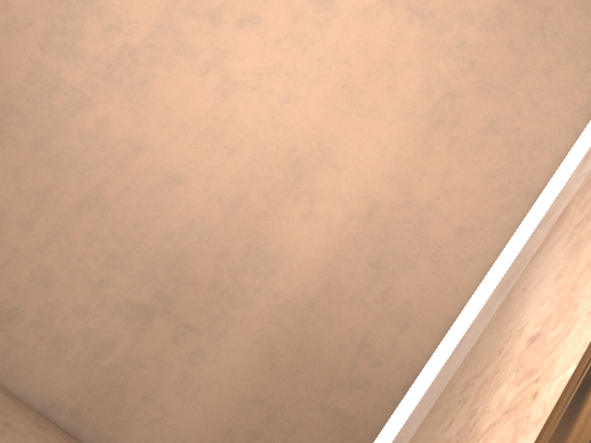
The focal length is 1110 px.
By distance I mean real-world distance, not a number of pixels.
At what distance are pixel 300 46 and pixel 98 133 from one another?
1.18 metres

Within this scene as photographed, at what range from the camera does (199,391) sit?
5.84 m

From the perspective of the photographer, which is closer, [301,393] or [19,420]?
[19,420]

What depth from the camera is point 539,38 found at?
622 cm

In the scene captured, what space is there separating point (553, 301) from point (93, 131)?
276cm

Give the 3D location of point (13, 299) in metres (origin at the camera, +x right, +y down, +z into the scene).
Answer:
(-1.45, 0.41, 5.86)

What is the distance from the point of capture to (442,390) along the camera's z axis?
17.8ft

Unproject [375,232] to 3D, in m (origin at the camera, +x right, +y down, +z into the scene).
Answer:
(0.43, 0.06, 6.01)

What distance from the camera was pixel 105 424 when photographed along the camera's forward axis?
579cm

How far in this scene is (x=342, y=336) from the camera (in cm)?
592

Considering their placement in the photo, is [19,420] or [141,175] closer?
[19,420]

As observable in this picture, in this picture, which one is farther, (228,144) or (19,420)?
(228,144)

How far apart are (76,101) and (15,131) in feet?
1.14

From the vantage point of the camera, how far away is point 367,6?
619cm

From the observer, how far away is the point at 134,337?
5863mm

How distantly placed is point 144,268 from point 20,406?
0.95m

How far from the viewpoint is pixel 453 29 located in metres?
6.20

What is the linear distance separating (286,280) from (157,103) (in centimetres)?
116

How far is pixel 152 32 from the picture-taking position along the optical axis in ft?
20.0

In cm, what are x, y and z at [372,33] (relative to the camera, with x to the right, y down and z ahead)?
(43, -102, 617)

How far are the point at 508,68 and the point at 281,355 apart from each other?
2011 mm
